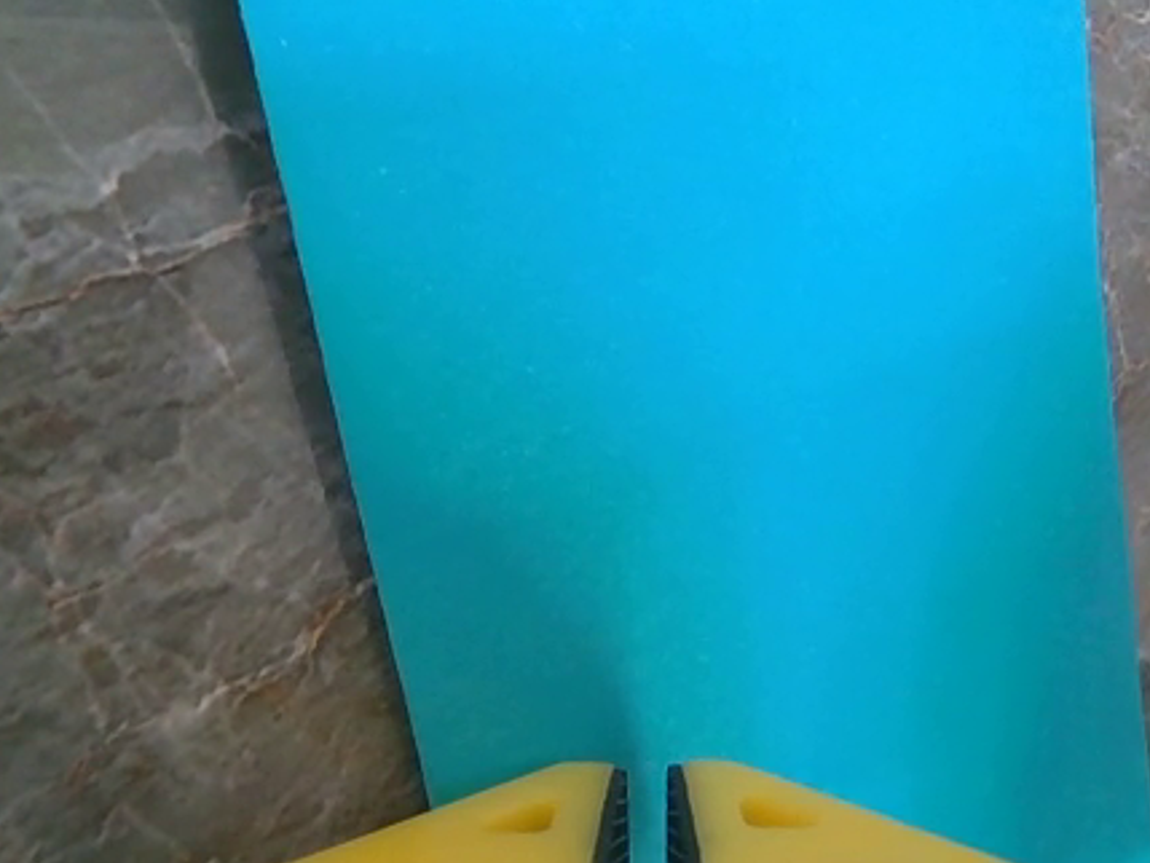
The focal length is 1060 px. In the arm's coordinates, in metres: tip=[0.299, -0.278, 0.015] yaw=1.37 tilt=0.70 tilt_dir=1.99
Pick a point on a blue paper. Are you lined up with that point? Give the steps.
Blue paper: at (674, 84)
Where the gripper would land, going straight down: (628, 799)
Error right in the image: about 0.004 m
Error up in the image: about 0.064 m
Image right, in the arm's axes = (cos(yaw), sin(yaw)) = (cos(1.37), sin(1.37)) = (0.199, 0.980)
Image up, in the arm's axes = (-sin(yaw), cos(yaw)) = (-0.980, 0.199)
Move = error right * image right + error up * image up = 0.004 * (0.199, 0.980) + 0.064 * (-0.980, 0.199) = (-0.062, 0.017) m
Target = tip + move = (0.299, -0.278) + (-0.062, 0.017) = (0.237, -0.261) m
Length of the move = sqrt((-0.062)^2 + 0.017^2) = 0.064 m
Lined up (within 0.02 m)? 0.064 >= 0.02, so no
